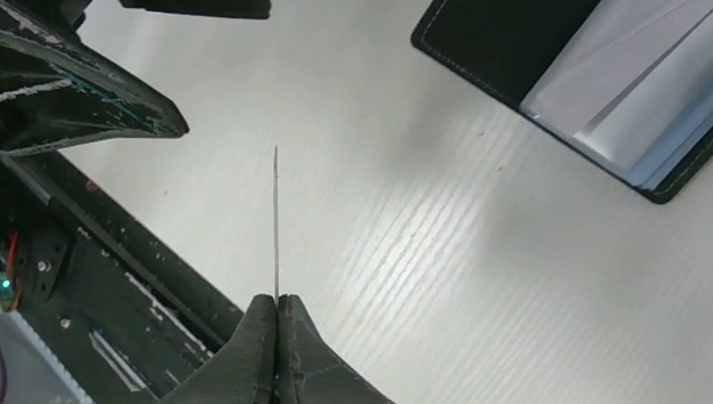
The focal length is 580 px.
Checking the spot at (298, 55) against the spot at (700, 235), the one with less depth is the spot at (700, 235).
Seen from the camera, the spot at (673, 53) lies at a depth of 0.252 m.
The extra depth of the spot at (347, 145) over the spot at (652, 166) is 0.081 m.
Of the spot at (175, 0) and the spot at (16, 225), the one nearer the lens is the spot at (175, 0).
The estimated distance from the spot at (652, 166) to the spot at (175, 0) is 0.211 m.
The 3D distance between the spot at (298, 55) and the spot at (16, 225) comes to 0.315 m.
